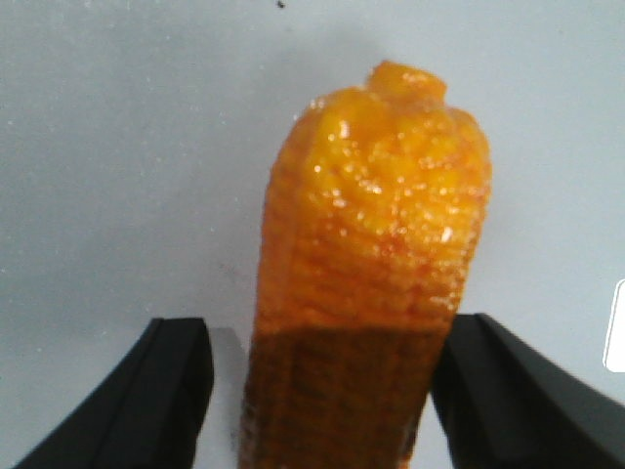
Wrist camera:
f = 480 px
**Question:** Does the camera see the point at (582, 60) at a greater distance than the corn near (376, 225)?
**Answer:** Yes

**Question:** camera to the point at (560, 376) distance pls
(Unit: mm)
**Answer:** 82 millimeters

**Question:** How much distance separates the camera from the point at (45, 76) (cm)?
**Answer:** 11.9 centimeters

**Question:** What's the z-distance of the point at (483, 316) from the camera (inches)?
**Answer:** 4.2 inches

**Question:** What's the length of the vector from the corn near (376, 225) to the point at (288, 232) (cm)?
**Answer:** 1.7 centimeters

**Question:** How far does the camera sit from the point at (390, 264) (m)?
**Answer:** 0.088 meters

